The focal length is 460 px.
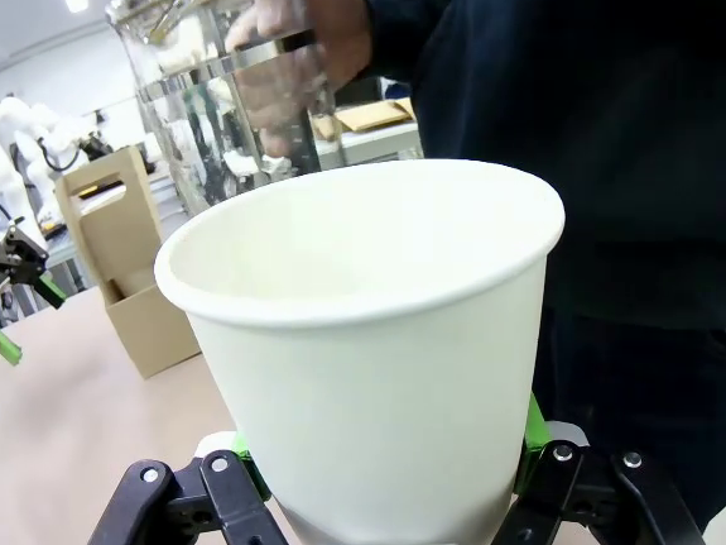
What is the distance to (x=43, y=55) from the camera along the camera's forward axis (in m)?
4.450

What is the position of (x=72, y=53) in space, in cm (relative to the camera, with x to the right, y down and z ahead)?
(-379.3, -282.9, 466.3)

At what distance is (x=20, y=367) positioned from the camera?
524 mm

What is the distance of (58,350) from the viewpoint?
21.53 inches

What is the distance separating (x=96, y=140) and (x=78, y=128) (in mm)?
118

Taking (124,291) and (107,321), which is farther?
(107,321)

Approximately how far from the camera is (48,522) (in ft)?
0.891

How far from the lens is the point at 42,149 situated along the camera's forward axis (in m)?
1.843

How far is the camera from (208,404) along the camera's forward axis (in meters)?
0.391

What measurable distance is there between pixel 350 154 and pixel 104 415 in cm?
126.1

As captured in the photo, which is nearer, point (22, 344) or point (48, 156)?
point (22, 344)

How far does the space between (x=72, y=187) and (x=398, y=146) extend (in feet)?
4.298

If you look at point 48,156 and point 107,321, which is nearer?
point 107,321

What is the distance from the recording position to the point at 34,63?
14.510 feet

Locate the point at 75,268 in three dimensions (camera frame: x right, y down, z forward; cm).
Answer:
(-179.1, -2.3, 247.9)

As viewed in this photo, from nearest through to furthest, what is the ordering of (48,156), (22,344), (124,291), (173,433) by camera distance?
(173,433)
(124,291)
(22,344)
(48,156)

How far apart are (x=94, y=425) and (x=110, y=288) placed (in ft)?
0.535

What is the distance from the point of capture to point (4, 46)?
141.60 inches

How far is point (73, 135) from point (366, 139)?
4.682 ft

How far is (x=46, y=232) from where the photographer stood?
210.4cm

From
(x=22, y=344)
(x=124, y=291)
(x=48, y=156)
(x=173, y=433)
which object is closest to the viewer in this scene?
(x=173, y=433)

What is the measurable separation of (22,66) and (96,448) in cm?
641.3

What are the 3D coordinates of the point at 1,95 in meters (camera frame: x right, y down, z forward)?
(-4.685, -2.273, 4.300)
